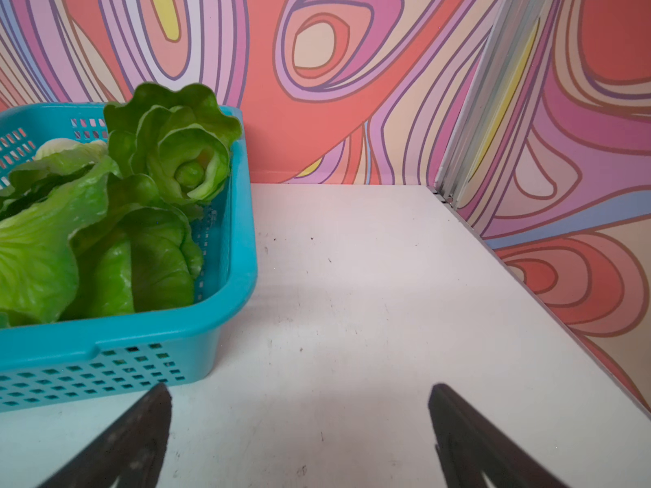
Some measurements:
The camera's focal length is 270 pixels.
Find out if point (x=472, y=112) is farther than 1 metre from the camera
no

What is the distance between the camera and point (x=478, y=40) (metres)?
Somewhere near 0.415 metres.

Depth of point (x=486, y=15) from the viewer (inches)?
Looks like 15.7 inches.

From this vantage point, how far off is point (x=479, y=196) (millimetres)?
472 millimetres or so.

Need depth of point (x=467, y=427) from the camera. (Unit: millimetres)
Around 79 millimetres.

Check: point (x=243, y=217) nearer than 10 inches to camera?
yes

